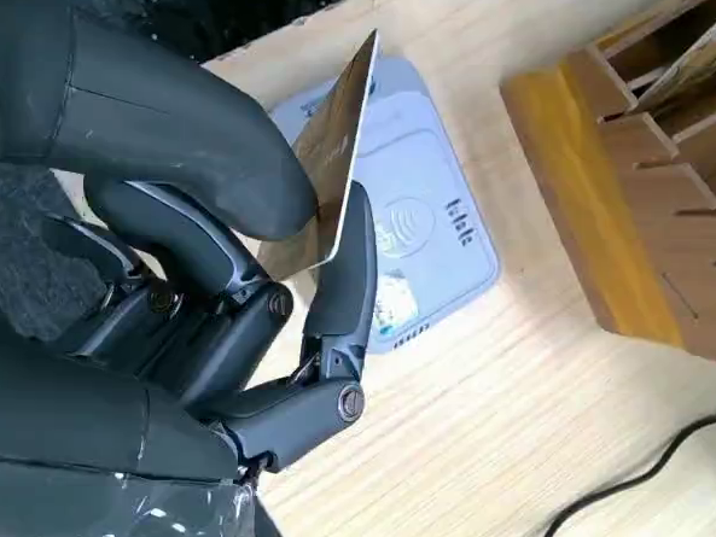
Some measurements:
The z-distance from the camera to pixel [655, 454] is 0.364 m.
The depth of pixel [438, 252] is 0.269 m.
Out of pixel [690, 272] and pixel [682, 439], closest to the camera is pixel [690, 272].
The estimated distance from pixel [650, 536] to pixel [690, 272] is 0.231 m.
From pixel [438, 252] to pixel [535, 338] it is 0.103 m.
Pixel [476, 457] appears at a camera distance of 0.327 m.
